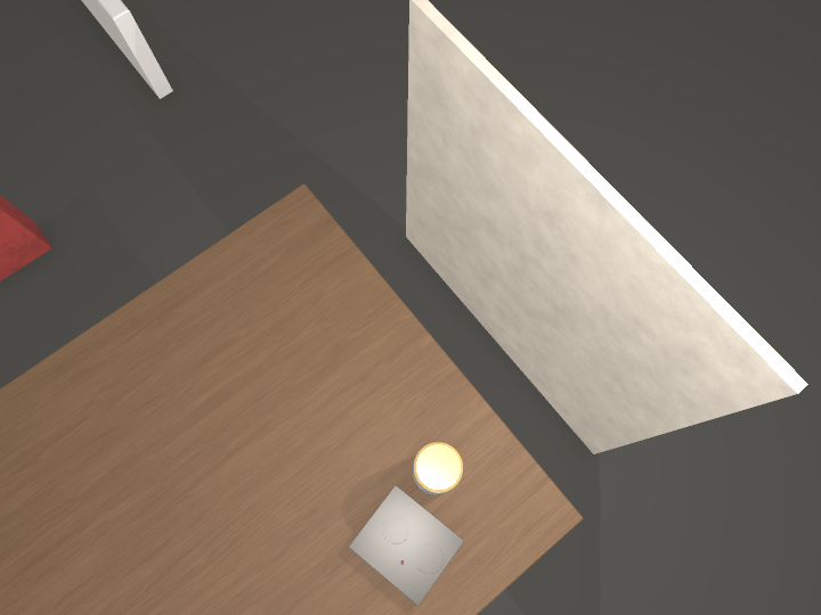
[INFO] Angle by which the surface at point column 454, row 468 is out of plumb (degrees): 88
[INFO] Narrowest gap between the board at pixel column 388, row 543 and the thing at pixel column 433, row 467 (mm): 20
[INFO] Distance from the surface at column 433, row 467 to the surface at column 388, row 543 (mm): 159
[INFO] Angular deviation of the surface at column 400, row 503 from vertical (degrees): 90
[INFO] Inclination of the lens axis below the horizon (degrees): 72
